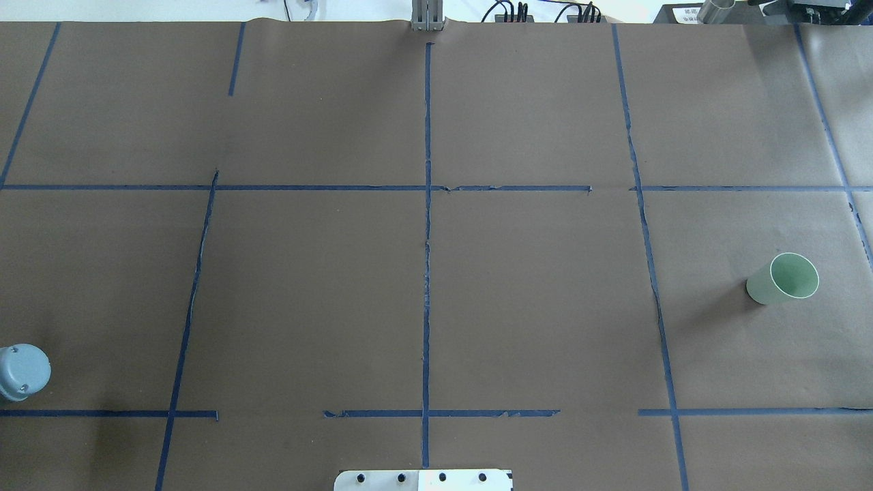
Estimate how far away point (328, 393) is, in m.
0.766
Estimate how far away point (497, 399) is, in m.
0.763
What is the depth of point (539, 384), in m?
0.773
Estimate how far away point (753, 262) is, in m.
0.849
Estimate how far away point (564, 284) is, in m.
0.832
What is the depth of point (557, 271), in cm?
84.6
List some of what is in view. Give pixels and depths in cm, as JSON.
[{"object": "aluminium frame post", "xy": [427, 15], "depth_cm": 99.2}, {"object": "green plastic cup", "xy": [790, 276], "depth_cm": 80.2}, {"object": "steel tumbler cup", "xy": [709, 13], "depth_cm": 108.0}]
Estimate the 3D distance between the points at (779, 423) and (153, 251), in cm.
109.7
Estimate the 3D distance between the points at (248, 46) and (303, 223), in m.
0.434
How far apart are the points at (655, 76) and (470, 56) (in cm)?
38.9
